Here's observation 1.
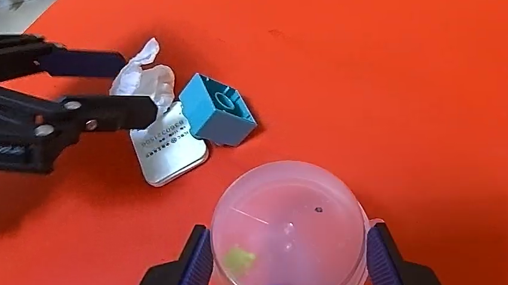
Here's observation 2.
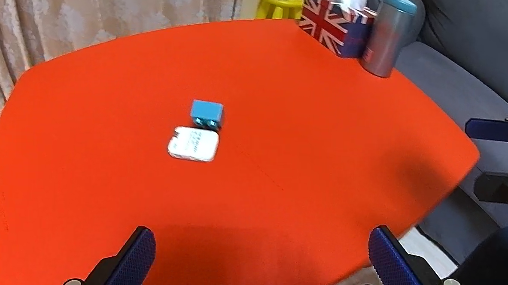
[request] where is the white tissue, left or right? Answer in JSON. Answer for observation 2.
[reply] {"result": "right"}
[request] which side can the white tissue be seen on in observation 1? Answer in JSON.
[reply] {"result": "left"}
